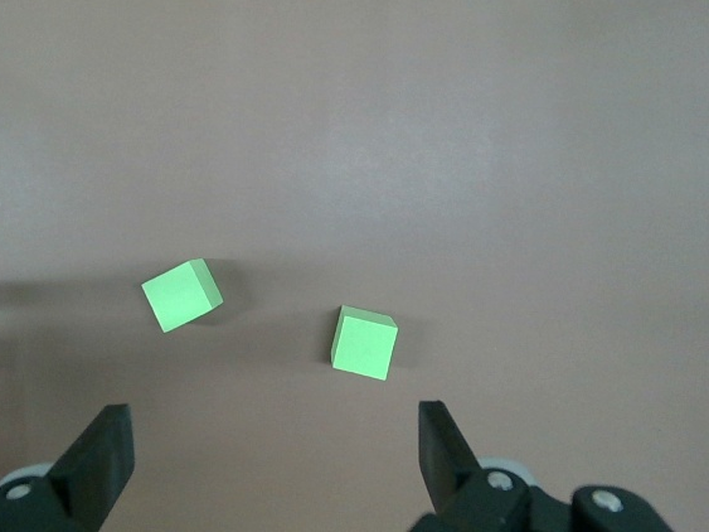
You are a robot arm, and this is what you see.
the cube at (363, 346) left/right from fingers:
right by 7.3cm
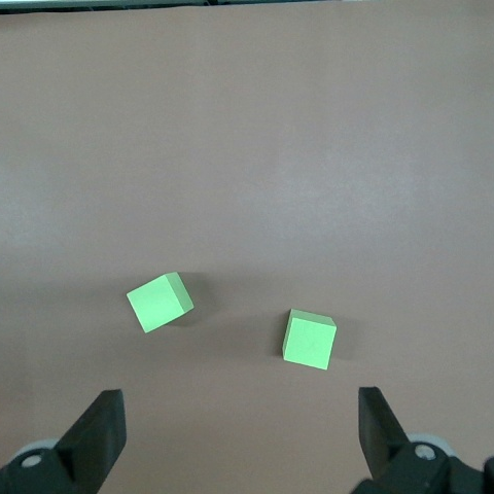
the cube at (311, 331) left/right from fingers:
right by 7.1cm
